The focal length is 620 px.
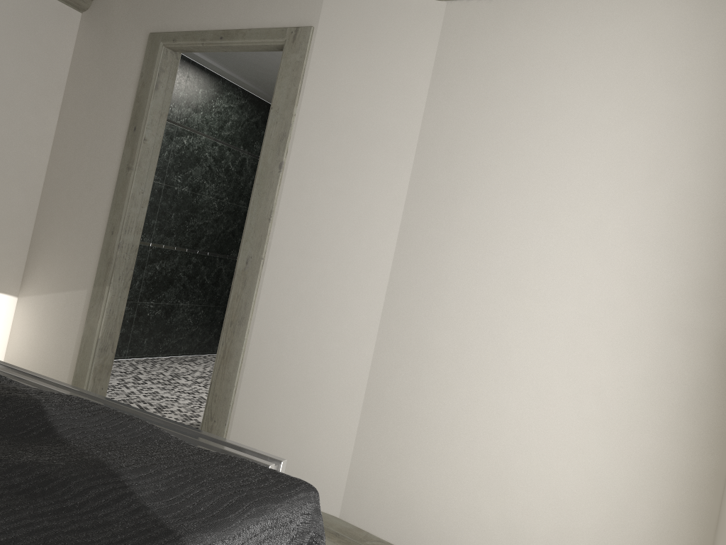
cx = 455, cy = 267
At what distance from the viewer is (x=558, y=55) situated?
9.34 feet

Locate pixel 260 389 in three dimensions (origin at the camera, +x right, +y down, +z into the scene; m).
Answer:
(-1.05, 0.65, 3.34)

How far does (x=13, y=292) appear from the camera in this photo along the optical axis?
4554 millimetres

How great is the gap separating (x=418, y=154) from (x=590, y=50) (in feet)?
3.17

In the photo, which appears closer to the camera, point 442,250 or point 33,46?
point 442,250

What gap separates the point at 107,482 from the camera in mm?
1124

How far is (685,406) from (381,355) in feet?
4.78

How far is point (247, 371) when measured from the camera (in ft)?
11.1

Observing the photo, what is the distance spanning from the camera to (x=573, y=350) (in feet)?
8.67

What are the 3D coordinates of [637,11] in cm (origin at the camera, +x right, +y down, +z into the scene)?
(79, -111, 269)

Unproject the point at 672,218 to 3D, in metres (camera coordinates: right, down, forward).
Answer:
(0.88, -0.20, 2.51)

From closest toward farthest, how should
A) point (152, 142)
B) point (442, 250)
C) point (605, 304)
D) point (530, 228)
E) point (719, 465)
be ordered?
point (719, 465), point (605, 304), point (530, 228), point (442, 250), point (152, 142)

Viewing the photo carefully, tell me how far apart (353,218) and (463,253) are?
2.20ft

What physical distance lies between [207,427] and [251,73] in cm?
367

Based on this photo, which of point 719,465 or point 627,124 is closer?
point 719,465

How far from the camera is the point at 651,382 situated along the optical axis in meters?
2.47

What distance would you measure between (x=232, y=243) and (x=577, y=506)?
5.17m

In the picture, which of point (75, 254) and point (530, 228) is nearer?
point (530, 228)

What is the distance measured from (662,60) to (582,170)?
0.56 metres

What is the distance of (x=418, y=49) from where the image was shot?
3218mm

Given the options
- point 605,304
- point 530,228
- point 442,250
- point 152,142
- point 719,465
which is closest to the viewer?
point 719,465

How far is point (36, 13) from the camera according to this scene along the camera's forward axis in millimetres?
4343

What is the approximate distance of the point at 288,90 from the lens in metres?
3.46
